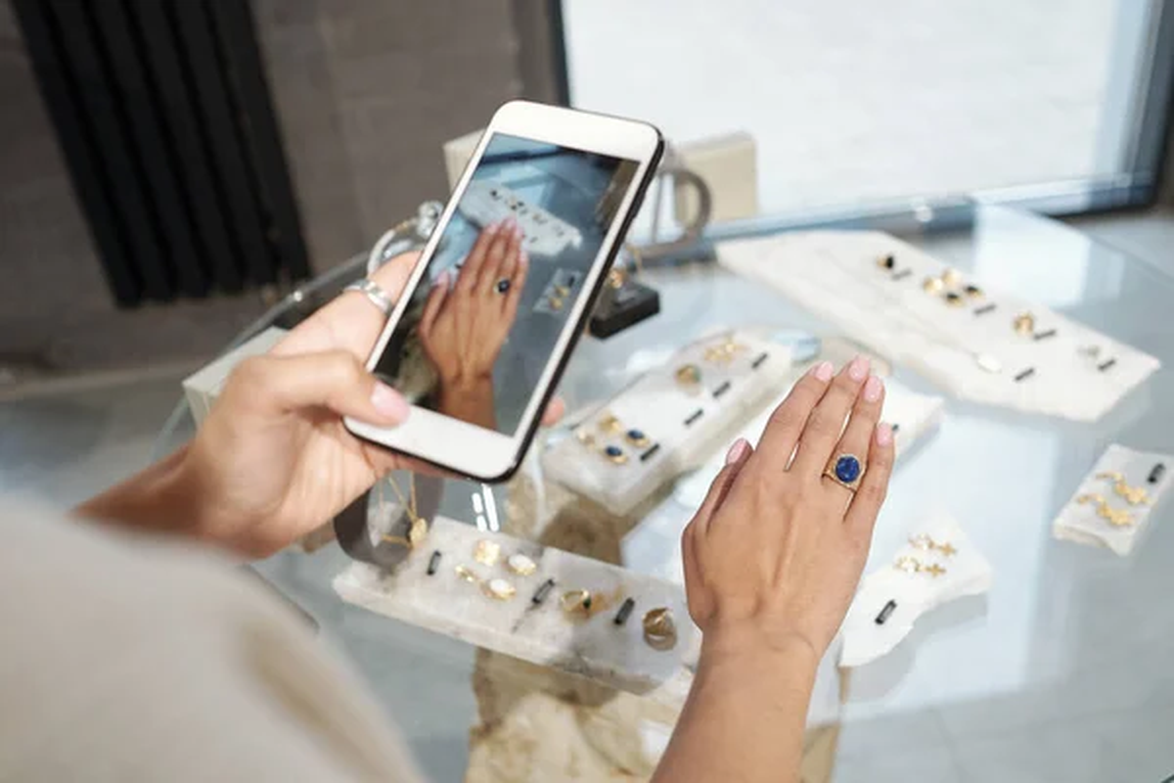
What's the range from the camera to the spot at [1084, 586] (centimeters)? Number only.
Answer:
58.8
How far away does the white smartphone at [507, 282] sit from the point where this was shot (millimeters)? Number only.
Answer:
551
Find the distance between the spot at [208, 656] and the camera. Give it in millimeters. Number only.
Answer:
284
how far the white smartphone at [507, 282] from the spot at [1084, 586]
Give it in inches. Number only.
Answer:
9.3
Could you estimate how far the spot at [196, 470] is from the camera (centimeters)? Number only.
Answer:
50.2
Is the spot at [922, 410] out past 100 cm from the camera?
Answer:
nope
